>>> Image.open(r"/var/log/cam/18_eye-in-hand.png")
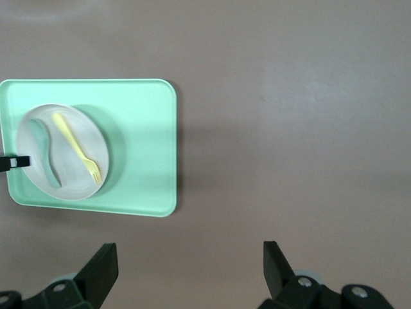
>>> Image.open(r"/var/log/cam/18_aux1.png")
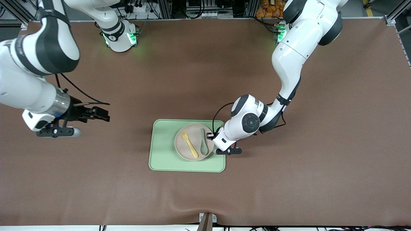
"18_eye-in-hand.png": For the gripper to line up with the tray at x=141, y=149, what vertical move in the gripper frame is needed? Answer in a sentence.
Looking through the wrist camera, the vertical separation between the gripper's forward line and the tray at x=141, y=149 is 3.5cm up.
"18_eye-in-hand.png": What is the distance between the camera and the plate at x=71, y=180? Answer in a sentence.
The plate at x=71, y=180 lies at roughly 51.9cm from the camera.
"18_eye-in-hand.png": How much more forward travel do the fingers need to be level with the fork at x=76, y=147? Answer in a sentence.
For the fingertips to be even with the fork at x=76, y=147, the arm must advance 34.1cm.
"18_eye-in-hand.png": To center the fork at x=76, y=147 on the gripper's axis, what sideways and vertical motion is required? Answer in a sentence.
To center the fork at x=76, y=147 on the tool axis, the gripper moves 24.8cm to the left and 3.6cm up.
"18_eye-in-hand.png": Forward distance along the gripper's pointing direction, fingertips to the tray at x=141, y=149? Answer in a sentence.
Depth-wise, along the approach, the tray at x=141, y=149 lies in front of the fingers by 33.0cm.
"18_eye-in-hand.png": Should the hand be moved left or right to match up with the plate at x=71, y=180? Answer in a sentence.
For alignment with the plate at x=71, y=180, the direction of travel is left.
